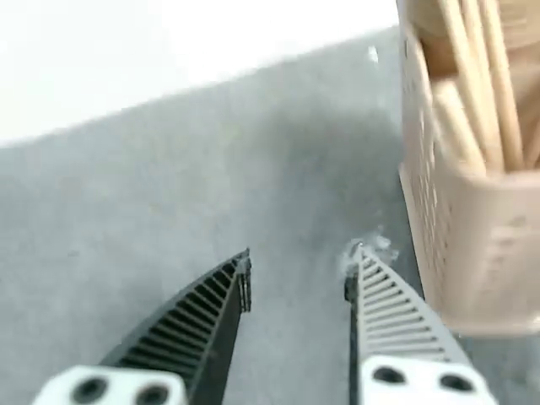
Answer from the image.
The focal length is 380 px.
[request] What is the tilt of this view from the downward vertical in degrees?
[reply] 38
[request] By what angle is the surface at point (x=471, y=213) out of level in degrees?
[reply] 89
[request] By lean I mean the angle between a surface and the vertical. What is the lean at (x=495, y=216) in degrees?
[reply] 2
